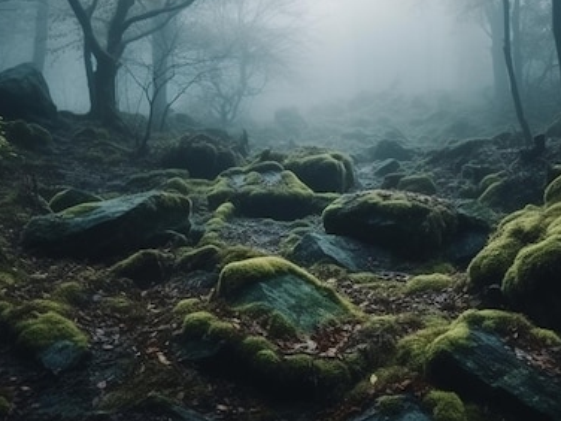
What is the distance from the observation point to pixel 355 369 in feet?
20.3

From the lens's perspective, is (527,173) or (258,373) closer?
(258,373)

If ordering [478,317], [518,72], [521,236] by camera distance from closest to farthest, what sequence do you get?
[478,317], [521,236], [518,72]

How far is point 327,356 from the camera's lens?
6350 mm

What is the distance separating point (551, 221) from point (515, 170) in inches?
333

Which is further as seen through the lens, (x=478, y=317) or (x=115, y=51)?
(x=115, y=51)

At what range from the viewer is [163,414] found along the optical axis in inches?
215

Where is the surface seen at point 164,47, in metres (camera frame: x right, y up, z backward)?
(-7.28, 10.44, -34.95)

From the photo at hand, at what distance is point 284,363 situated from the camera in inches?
238

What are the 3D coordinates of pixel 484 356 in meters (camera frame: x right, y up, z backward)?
(2.25, -1.61, -5.80)

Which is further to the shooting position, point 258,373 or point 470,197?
point 470,197

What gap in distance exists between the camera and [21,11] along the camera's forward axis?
55100 millimetres

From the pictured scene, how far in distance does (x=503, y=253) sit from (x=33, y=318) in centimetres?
651

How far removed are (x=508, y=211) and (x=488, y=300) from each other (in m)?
7.30

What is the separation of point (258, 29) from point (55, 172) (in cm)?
3197

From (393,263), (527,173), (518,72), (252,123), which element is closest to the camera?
(393,263)

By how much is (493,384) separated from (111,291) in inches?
230

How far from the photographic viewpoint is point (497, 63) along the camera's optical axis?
134 ft

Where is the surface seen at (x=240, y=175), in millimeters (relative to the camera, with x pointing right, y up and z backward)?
(-1200, 1109, -17109)

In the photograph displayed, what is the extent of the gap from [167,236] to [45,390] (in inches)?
211

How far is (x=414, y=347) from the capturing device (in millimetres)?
6420

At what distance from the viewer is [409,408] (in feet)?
17.6

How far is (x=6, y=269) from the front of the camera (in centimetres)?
908
